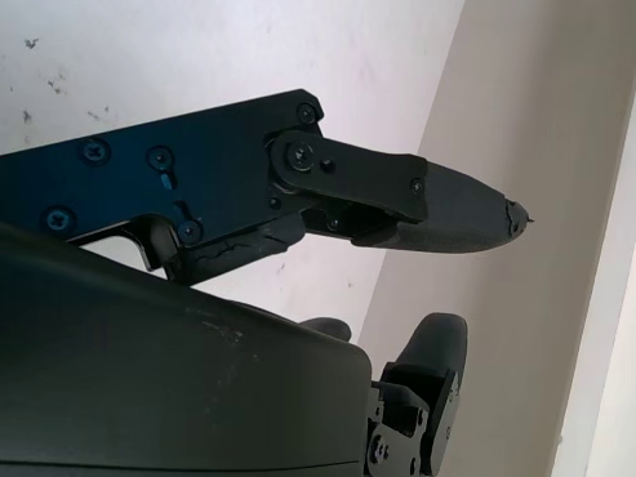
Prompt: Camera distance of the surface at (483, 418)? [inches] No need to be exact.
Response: The camera is 20 in from the surface at (483, 418).

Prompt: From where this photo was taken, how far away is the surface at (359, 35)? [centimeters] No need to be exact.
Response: The surface at (359, 35) sits about 41 cm away.

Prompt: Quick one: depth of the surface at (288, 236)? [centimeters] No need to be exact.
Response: Depth: 9 cm.

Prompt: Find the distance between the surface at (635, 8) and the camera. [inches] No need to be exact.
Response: Approximately 23 in.

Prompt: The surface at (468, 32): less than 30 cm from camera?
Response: No

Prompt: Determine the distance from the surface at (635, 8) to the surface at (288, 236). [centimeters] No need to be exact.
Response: Around 70 cm, point to point.

